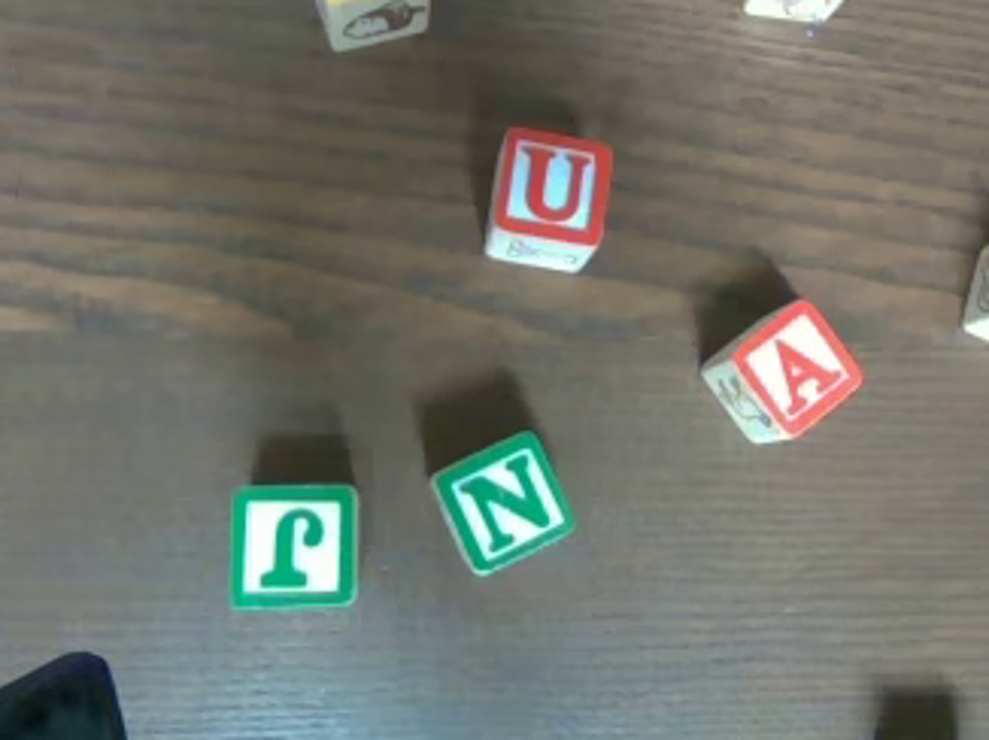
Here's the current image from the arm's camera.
> From the camera's spot, on which side of the green-faced cube at [292, 517] should I tell someone to look for the red-lettered cube at [784, 374], left or right?
Right.
> Would pulling the red-lettered cube at [784, 374] to the left bring it closer to the centre of the photo?
Yes.
> Pushing the green-faced cube at [292, 517] from its left side in the image, would it travel toward the edge or the middle of the photo?
The middle.
